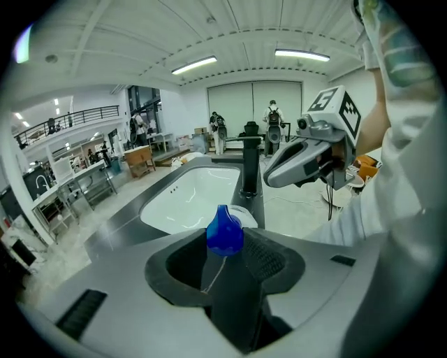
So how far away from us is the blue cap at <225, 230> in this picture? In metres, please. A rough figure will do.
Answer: 0.1
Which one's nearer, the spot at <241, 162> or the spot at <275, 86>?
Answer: spot at <241, 162>
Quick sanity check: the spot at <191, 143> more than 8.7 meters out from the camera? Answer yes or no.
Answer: No
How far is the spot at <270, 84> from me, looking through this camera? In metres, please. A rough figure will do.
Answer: 3.0
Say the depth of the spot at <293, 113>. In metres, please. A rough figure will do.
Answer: 3.2
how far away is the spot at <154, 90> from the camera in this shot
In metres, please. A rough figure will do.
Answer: 3.7
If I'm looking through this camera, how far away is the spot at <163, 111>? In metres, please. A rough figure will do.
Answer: 4.1
